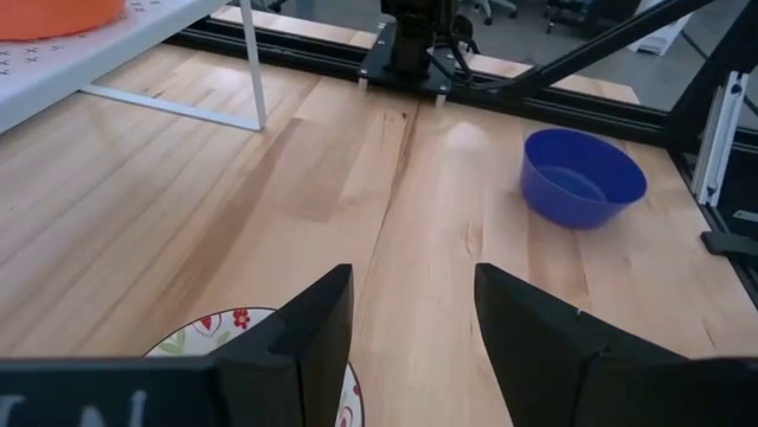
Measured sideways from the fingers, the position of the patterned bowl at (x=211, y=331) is 0.104 meters to the left.
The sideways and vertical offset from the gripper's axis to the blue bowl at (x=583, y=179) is 0.214 meters to the right and 0.051 meters down.
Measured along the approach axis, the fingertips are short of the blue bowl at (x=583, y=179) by 0.320 meters.
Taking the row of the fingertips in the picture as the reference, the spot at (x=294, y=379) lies below it.
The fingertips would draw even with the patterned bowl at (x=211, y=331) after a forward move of 0.079 meters.
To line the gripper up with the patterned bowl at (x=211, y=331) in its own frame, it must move 0.075 meters down.
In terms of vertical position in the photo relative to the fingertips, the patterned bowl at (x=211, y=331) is further down.
